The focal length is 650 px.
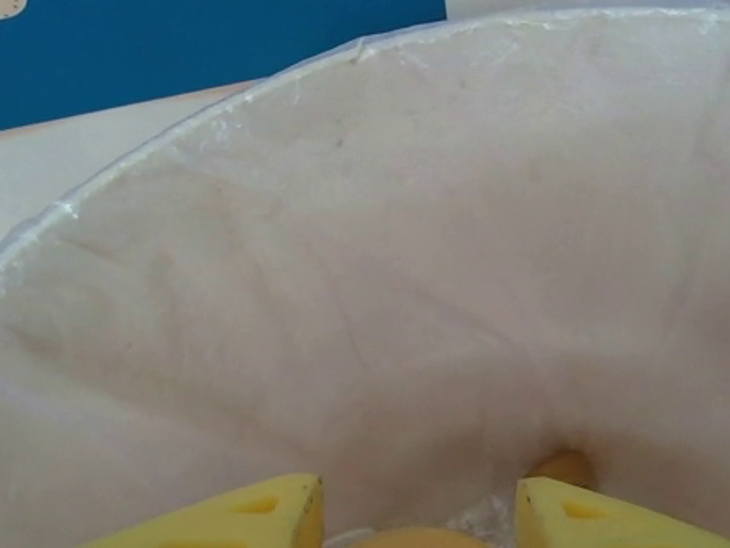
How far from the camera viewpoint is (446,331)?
22.1 cm

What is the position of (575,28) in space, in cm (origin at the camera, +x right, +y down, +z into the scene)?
(4.4, -5.2, 13.2)

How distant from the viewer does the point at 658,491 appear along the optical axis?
28.9cm

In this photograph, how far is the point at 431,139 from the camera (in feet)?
0.502

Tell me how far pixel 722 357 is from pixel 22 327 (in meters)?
0.202

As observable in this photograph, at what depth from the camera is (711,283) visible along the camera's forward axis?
0.605ft

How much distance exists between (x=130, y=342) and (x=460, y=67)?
0.098 metres

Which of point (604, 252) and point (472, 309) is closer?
point (604, 252)

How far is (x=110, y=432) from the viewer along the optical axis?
15.8 cm

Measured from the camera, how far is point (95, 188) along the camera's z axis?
0.131 metres

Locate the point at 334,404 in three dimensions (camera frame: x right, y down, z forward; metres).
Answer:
(-0.011, 0.048, 0.236)

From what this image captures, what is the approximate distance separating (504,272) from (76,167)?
35.2cm

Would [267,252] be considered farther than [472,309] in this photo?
No

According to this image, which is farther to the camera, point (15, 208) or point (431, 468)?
point (15, 208)

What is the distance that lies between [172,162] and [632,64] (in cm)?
10.0

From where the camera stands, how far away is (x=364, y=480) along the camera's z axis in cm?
27.7

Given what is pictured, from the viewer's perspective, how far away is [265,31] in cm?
36.6
